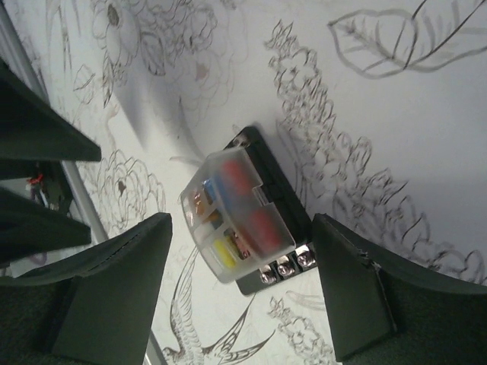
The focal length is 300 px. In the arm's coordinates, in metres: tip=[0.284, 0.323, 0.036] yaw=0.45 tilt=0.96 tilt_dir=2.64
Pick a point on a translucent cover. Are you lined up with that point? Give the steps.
Translucent cover: pixel (239, 231)
Going straight down, the gripper lands at: (234, 220)
Offset right in the image ≈ 0.005 m
Offset up in the image ≈ -0.005 m
Image right, in the arm's axes = (cos(yaw), sin(yaw)) = (cos(0.45), sin(0.45)) = (0.900, 0.435)
Image up, in the arm's axes = (-sin(yaw), cos(yaw)) = (-0.435, 0.900)
Move = offset right × image right + offset up × image up = 0.005 × (0.900, 0.435) + (-0.005) × (-0.435, 0.900) = (0.007, -0.002) m
New position = tip + move = (0.284, 0.323) + (0.007, -0.002) = (0.291, 0.321) m
Length of the move = √(0.007² + (-0.002)²) = 0.007 m
Lined up (within 0.02 m)? 0.007 < 0.02, so yes
